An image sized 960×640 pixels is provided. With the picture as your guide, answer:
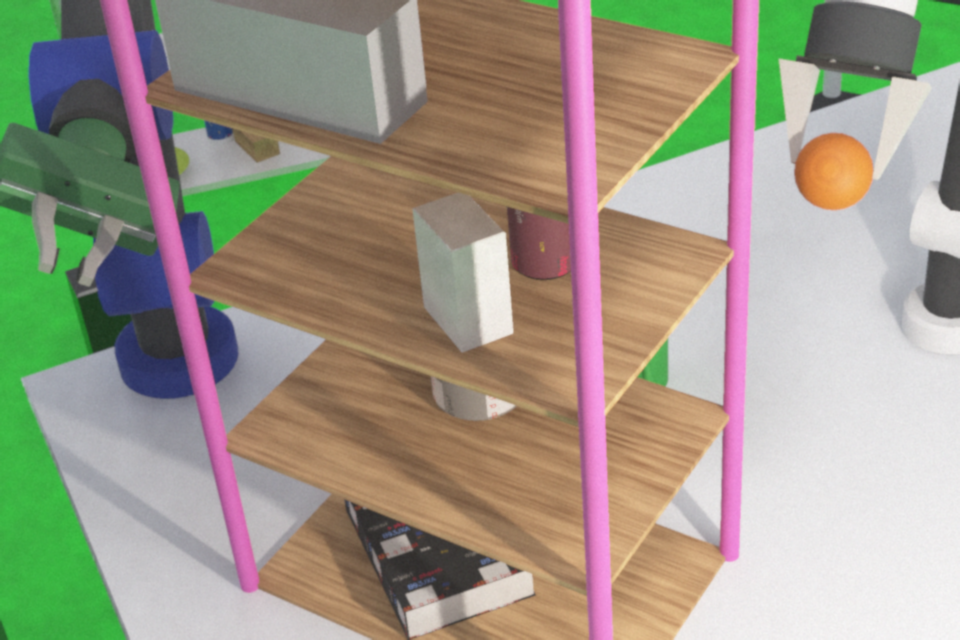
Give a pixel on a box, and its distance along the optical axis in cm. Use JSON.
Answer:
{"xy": [463, 270], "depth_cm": 113.4}

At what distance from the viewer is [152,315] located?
65.30 inches

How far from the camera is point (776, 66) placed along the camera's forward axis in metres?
3.637

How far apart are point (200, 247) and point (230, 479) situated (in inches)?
12.70

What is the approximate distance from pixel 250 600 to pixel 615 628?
329 millimetres

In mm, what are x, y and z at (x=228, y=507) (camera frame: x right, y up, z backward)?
(-217, -162, -1407)

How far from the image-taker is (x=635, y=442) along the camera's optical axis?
1336 mm

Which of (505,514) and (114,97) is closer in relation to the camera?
(505,514)

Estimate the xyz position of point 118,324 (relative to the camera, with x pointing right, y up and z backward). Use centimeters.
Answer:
(-61.5, -0.8, -277.5)

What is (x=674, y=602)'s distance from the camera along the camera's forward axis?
1.420m

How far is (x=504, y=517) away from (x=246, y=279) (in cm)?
27.4

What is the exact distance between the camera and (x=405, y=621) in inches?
54.86

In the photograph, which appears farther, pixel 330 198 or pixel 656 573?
pixel 656 573

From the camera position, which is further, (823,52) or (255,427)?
(255,427)

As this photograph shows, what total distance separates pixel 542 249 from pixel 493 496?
21.4 centimetres

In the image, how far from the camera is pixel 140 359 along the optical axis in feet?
5.564

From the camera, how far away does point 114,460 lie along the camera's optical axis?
1.628 metres

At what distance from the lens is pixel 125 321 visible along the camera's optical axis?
9.115 ft
